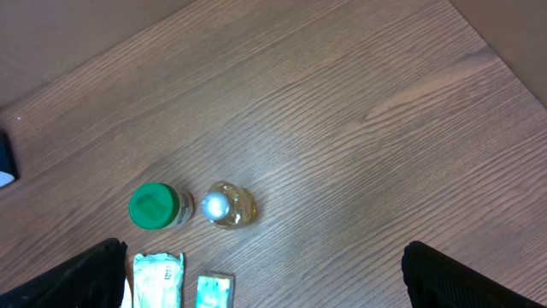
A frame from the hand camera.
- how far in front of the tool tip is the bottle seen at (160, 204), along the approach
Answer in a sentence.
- Along where the gripper points, the separation between its tips and the bottle seen at (160, 204) is 24.8 cm.
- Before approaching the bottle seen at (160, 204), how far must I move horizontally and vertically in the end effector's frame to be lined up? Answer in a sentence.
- The in-plane displacement from the gripper axis to the bottle seen at (160, 204) amounts to 15.6 cm left and 15.5 cm down.
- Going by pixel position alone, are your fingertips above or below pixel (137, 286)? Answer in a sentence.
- The fingertips appear above pixel (137, 286) in the image.
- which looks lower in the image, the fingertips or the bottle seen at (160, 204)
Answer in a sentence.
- In the image, the fingertips appear lower than the bottle seen at (160, 204).
